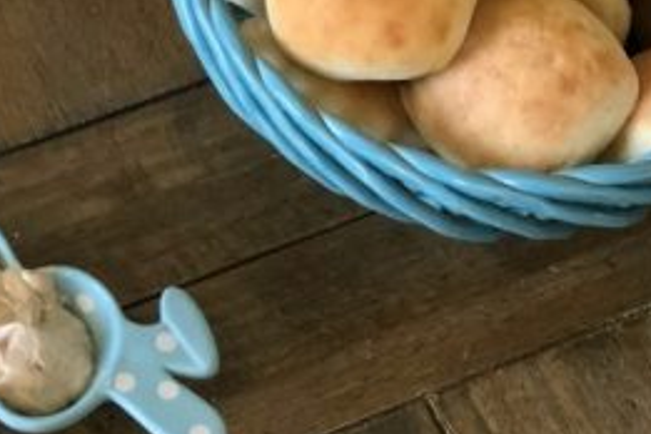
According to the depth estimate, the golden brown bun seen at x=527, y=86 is 1065 millimetres from the camera.
